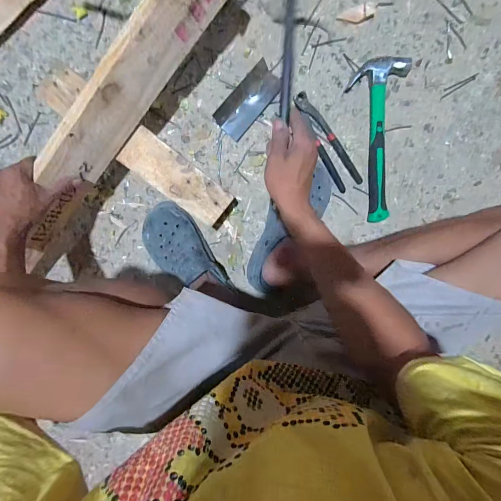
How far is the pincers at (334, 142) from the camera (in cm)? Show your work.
Edge pixels: (297, 94), (361, 183)
Physical span parallel to the image plane ≈ 23.0 cm
Span in the image = √((361 − 297)² + (183 − 94)²) = 110 px
Focal length ≈ 310 px
Distance = focal length × physical span ÷ span in the image = 310 × 23.0 ÷ 110 = 64.8 cm
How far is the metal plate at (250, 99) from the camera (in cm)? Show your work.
Edge pixels: (272, 73), (222, 130)
Physical span parallel to the image plane ≈ 15.5 cm
Span in the image = √((272 − 222)² + (130 − 73)²) = 76 px
Distance = focal length × physical span ÷ span in the image = 310 × 15.5 ÷ 76 = 63.2 cm
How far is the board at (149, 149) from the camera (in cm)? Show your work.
Edge pixels: (47, 78), (226, 218)
Physical span parallel to the image plane ≈ 42.6 cm
Span in the image = √((226 − 47)² + (218 − 78)²) = 227 px
Distance = focal length × physical span ÷ span in the image = 310 × 42.6 ÷ 227 = 58.2 cm
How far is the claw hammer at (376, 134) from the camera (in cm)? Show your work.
Edge pixels: (393, 57), (368, 222)
Physical span parallel to the image plane ≈ 35.0 cm
Span in the image = √((393 − 368)² + (222 − 57)²) = 167 px
Distance = focal length × physical span ÷ span in the image = 310 × 35.0 ÷ 167 = 65.0 cm
